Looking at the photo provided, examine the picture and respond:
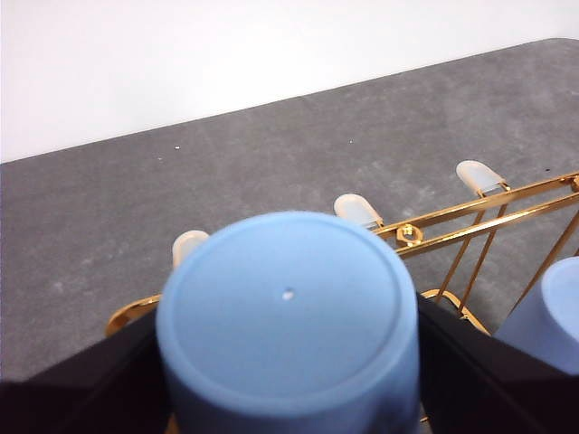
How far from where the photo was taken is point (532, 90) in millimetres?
619

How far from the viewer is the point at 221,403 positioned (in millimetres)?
76

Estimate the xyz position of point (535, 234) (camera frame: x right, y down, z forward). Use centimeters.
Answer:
(23.8, 1.7, 41.2)

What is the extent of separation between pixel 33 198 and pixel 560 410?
51.4cm

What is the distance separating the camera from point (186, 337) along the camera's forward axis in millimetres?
85

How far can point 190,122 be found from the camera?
563 millimetres

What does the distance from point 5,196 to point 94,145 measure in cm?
11.8

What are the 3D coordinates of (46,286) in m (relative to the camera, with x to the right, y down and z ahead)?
(-0.223, 0.061, 0.369)

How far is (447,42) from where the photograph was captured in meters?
0.65

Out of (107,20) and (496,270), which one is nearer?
(496,270)

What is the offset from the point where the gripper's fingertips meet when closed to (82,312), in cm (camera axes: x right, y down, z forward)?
(-18.0, 5.3, 21.6)

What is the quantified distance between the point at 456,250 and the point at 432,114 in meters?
0.25

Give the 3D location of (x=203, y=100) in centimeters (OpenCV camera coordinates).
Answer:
(-12.5, -15.7, 55.5)

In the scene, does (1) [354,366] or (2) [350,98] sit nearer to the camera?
(1) [354,366]

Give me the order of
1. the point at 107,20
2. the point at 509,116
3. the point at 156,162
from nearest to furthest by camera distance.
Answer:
the point at 107,20 → the point at 156,162 → the point at 509,116

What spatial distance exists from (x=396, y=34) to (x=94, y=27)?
0.40 m

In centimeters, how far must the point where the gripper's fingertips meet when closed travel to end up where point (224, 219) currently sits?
30.7

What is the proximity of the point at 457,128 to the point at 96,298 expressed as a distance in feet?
1.55

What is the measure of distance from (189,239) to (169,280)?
136mm

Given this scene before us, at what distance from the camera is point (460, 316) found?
0.35 m

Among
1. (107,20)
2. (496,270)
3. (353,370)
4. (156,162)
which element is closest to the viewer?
(353,370)

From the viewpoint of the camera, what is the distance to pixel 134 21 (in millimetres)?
451

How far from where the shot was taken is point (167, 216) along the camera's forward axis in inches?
17.01

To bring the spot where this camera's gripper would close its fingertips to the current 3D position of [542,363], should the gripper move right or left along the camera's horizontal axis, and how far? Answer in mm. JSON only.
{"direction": "right", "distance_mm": 51}

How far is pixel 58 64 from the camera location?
44.8cm

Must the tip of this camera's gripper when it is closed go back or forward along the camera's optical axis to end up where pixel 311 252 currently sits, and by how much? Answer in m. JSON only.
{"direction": "back", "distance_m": 0.034}
